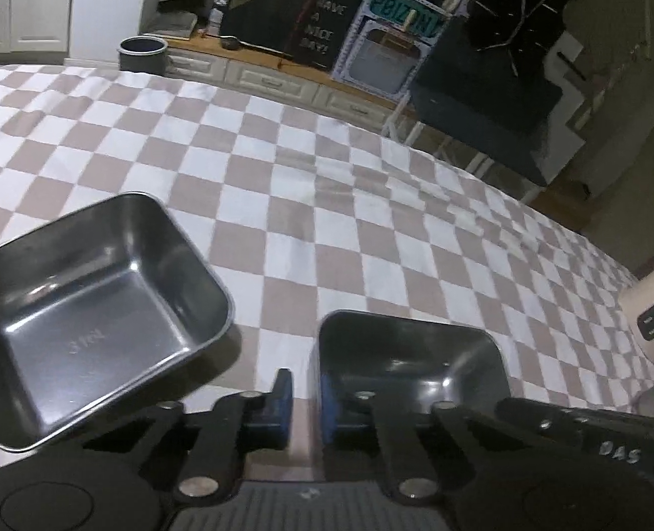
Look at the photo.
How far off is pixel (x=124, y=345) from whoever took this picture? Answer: 18.0 centimetres
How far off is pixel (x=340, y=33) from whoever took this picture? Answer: 156.8 centimetres
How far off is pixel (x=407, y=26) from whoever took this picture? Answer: 147.8 centimetres
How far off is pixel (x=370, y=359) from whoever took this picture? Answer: 22.3 centimetres
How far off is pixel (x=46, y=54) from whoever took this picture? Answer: 139.6 centimetres
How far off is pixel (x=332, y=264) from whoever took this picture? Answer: 27.5 centimetres
